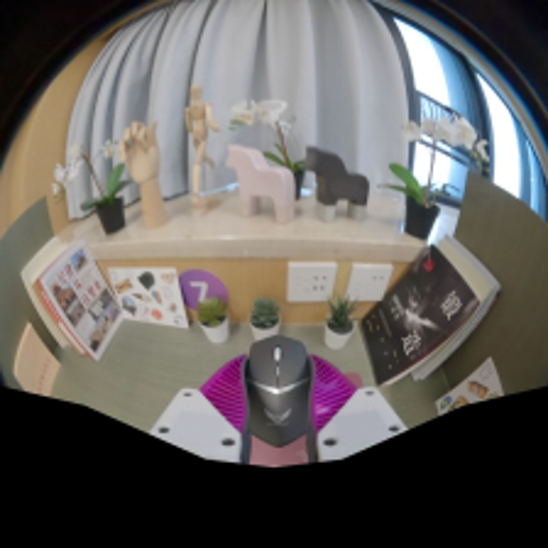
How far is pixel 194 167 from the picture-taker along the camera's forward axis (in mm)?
413

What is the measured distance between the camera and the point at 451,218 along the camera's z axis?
0.653 m

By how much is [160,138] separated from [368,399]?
0.754m

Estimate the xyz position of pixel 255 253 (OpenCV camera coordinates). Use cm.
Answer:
(-3.3, -3.5, 37.7)

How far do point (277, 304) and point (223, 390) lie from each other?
345mm

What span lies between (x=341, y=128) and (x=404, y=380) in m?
0.725

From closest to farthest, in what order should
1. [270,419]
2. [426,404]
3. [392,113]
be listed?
[270,419], [426,404], [392,113]

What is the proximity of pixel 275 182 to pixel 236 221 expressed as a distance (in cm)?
11.5

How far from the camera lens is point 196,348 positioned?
419 millimetres

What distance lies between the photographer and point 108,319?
41.3 cm

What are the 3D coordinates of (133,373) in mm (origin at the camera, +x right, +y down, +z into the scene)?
(-303, 214, 345)

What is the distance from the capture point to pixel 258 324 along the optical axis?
0.409 metres

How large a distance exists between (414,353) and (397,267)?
0.178 metres

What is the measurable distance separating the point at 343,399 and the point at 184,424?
0.250 feet

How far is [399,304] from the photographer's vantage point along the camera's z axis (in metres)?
0.371

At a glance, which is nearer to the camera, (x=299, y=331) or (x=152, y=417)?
(x=152, y=417)

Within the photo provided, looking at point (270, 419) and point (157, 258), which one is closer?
point (270, 419)

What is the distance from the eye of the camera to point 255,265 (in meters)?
0.394

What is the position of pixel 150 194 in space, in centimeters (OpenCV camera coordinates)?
(-26.3, -16.7, 37.7)

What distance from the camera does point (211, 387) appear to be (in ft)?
0.335

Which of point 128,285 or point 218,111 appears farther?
point 218,111

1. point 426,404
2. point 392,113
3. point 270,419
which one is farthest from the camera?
point 392,113

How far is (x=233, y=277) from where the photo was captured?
41.0cm
